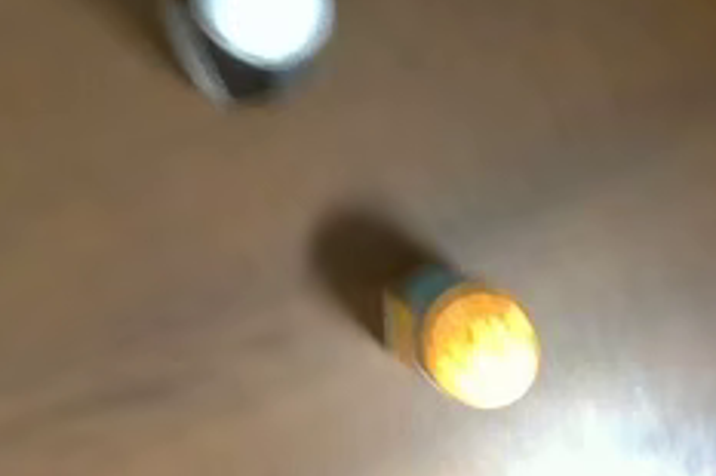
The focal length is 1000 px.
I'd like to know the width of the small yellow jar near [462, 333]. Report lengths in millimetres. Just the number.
38
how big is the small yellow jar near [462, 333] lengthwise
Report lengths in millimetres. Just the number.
60
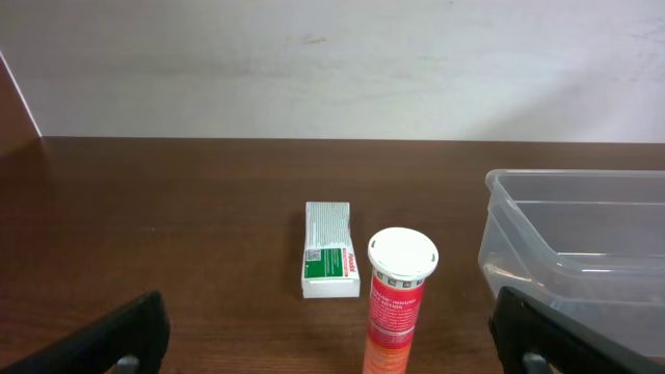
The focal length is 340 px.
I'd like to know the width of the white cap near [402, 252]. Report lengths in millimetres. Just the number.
33
